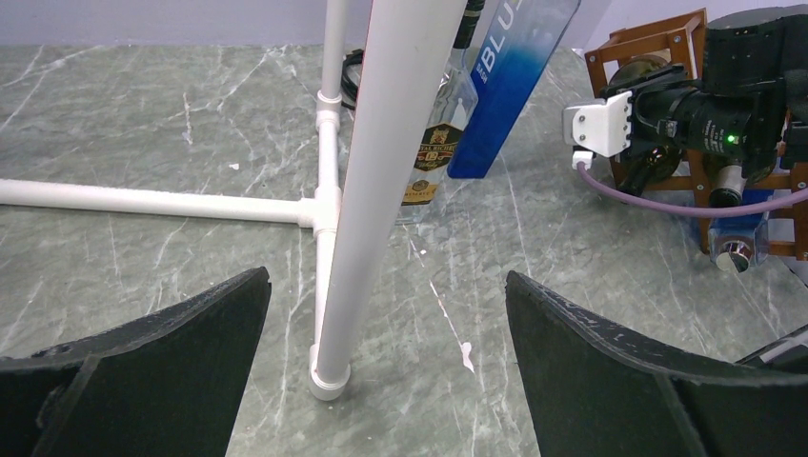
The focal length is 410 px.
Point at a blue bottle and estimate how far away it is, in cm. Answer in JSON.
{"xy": [531, 21], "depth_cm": 42.1}
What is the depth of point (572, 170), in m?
0.673
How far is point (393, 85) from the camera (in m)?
0.121
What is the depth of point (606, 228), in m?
0.609
